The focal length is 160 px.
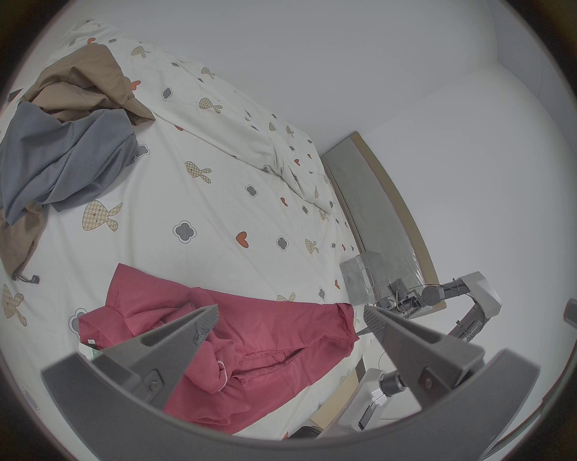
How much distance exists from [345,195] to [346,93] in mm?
765

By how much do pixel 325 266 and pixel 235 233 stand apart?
388 millimetres

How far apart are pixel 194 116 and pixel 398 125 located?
153.9cm

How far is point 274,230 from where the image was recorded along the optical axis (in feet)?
1.593

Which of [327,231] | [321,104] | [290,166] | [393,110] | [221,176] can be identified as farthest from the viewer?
[393,110]

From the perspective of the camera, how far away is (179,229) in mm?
274

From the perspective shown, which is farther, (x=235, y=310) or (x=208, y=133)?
(x=208, y=133)

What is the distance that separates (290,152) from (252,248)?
0.560 m

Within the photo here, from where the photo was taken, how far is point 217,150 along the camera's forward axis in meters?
0.448

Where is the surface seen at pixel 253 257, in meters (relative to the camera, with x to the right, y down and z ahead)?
(-0.088, 0.066, 0.382)

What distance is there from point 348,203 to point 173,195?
1141mm

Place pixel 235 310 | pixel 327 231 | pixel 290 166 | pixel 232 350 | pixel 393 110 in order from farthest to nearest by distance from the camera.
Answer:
1. pixel 393 110
2. pixel 327 231
3. pixel 290 166
4. pixel 235 310
5. pixel 232 350

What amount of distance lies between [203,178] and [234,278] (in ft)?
0.884

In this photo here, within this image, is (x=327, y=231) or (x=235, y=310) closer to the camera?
(x=235, y=310)

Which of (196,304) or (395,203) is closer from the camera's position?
(196,304)

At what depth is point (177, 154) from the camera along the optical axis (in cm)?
32.8

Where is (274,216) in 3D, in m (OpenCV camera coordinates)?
(-0.047, -0.047, 0.511)

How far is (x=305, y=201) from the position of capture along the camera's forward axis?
72.6 cm

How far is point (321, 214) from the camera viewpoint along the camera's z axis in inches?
31.42

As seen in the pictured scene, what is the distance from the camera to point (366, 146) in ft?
3.757

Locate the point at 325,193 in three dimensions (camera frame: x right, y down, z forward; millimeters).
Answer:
(201, -200, 810)

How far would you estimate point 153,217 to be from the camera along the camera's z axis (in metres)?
0.240

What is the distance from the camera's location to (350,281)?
66.5cm
